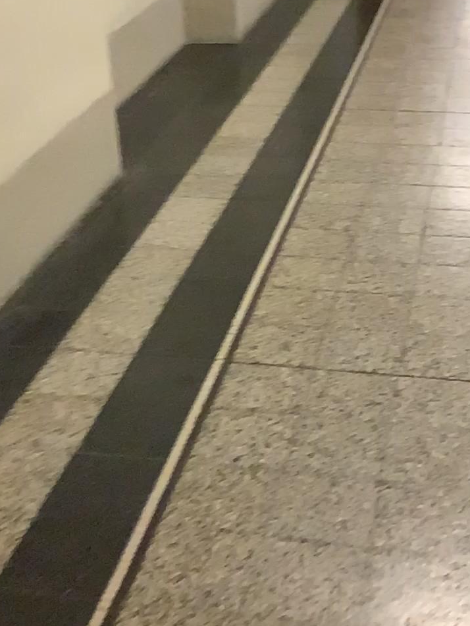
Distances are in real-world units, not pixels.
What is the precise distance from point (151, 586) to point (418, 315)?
113cm

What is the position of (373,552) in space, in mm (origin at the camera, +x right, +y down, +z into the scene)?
(253, 435, 1907)

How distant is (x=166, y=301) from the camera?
111 inches

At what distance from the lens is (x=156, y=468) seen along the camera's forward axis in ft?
7.13

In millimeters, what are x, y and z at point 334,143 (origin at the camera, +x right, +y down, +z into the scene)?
(369, -633, 3866)

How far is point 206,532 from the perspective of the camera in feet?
6.52

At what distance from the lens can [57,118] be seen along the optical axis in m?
3.20

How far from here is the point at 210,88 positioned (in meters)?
4.60

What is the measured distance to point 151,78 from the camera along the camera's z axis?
15.8 feet

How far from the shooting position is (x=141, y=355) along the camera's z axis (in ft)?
8.42

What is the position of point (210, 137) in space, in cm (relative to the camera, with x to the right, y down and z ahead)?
(-9, -67, 399)

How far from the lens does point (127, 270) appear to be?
2.97 meters

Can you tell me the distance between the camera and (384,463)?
7.03ft
